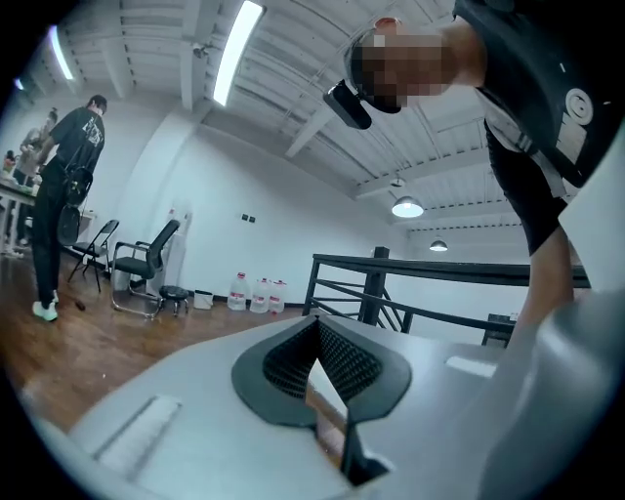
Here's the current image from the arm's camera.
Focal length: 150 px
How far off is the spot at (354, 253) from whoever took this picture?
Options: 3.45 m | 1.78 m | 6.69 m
3.45 m
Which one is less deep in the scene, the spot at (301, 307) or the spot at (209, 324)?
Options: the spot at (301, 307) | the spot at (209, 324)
the spot at (209, 324)
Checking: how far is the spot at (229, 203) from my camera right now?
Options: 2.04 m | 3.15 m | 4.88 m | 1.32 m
2.04 m
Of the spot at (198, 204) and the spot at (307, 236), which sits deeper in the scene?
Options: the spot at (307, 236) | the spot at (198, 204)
the spot at (307, 236)
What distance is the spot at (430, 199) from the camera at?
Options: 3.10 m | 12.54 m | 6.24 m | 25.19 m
3.10 m
